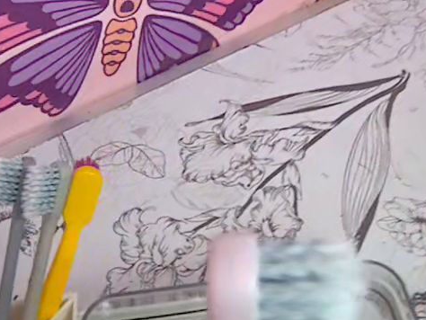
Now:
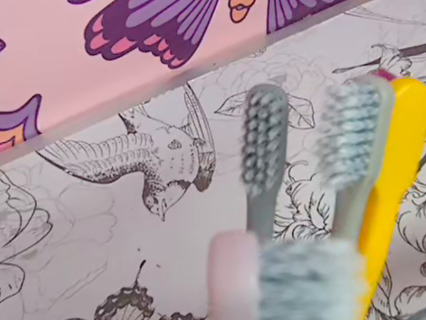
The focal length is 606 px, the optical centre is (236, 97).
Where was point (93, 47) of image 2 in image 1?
out of view
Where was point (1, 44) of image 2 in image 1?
out of view
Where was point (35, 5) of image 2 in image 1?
out of view
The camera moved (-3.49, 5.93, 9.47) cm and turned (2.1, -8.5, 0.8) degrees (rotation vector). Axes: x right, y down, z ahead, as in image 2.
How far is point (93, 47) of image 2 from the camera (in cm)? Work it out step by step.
In image 1: out of view, so can't triangulate
Depth ≈ 42.0 cm
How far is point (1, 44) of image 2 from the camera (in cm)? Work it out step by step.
In image 1: out of view, so can't triangulate
Depth ≈ 38.3 cm
